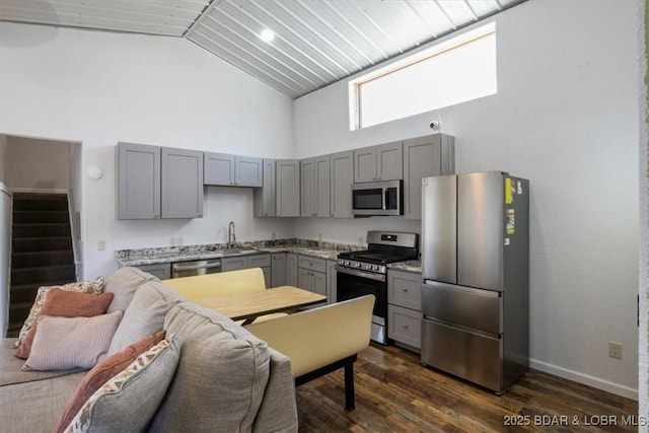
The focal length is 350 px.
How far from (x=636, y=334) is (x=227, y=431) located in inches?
124

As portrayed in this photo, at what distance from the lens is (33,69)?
3.73 metres

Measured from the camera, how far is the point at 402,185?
12.7 feet

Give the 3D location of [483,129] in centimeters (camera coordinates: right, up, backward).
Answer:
(161, 89, -350)

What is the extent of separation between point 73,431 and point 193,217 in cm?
370

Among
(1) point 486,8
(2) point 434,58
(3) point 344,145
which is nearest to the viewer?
(1) point 486,8

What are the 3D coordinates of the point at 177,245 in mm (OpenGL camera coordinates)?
(-2010, -403, -4734)

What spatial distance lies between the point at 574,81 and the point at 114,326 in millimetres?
3949

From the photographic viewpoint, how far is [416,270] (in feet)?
11.2

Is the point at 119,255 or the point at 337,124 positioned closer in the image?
the point at 119,255

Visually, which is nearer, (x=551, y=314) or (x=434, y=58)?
(x=551, y=314)

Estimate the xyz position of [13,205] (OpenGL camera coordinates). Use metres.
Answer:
(-5.24, 0.19, -5.82)

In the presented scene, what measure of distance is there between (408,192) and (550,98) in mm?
1529

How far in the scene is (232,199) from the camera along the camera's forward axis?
17.2 feet

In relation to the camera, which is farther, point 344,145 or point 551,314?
point 344,145

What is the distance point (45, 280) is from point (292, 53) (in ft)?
15.5

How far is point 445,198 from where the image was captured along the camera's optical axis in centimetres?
310

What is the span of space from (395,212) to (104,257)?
3.51 m

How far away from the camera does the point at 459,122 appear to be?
3680 mm

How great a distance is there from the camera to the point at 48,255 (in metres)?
5.21

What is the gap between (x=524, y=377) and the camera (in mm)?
3010

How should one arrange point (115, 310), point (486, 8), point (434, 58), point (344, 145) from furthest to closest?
point (344, 145), point (434, 58), point (486, 8), point (115, 310)

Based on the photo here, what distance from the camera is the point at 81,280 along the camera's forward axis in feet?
13.9
